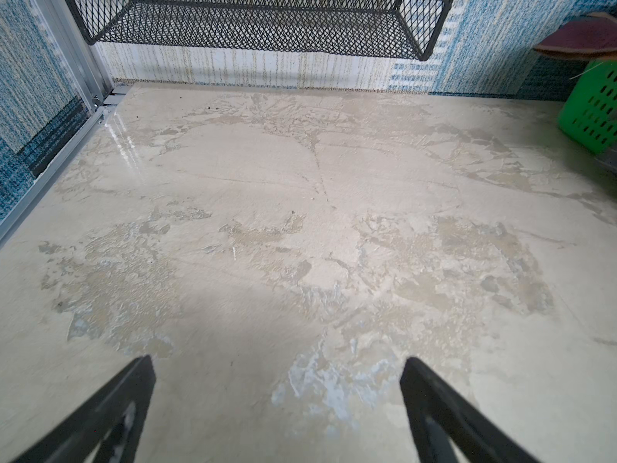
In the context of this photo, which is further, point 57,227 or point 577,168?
point 577,168

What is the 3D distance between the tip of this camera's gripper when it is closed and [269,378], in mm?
73

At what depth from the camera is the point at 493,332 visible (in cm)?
19.5

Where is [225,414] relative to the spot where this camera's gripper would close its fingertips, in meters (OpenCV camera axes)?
(-0.035, 0.048, 0.049)

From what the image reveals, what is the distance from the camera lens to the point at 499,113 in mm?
379

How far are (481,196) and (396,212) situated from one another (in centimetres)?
9.2

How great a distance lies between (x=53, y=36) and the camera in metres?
0.285

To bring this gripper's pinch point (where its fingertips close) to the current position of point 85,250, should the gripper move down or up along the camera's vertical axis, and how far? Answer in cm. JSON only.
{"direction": "up", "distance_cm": 3.4}

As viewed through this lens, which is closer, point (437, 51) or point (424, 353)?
point (424, 353)

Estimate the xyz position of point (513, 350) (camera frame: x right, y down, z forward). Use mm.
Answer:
(132, 72, 190)

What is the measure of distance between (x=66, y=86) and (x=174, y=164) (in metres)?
0.236

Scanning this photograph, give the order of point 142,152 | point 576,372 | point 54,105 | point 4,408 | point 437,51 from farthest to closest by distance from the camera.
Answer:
point 437,51, point 54,105, point 142,152, point 576,372, point 4,408

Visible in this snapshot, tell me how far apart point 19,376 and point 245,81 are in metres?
0.384

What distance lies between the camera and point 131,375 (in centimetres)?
8.0

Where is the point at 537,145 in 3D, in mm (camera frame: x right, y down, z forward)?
(266, -95, 340)

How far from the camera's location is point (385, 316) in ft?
0.627

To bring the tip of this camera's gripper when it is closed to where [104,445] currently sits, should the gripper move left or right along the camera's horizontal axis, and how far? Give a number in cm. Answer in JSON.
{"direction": "left", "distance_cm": 4.9}

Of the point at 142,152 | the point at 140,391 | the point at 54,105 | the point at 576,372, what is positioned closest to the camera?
the point at 140,391

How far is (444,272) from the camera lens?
0.717 ft

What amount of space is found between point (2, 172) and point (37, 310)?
0.193 m

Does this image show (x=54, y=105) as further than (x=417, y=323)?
Yes

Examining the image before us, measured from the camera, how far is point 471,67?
0.399 m

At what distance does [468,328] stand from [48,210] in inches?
13.76

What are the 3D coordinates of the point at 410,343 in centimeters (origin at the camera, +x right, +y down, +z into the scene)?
(6.5, 6.9, 18.3)

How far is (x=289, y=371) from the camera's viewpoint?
16.1cm

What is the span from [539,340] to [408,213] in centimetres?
11.8

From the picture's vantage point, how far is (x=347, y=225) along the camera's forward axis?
23.5cm
